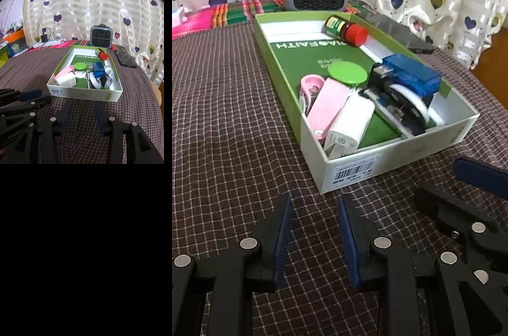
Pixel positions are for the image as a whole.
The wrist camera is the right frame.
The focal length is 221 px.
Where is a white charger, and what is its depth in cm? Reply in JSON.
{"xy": [351, 125], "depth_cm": 12.7}
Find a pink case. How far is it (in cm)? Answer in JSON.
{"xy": [327, 106], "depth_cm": 13.8}
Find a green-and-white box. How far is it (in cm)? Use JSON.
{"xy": [403, 151], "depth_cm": 13.0}
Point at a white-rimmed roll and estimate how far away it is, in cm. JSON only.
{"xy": [410, 105], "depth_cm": 15.3}
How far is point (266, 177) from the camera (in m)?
0.139
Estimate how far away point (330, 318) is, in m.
0.086
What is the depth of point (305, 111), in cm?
14.7
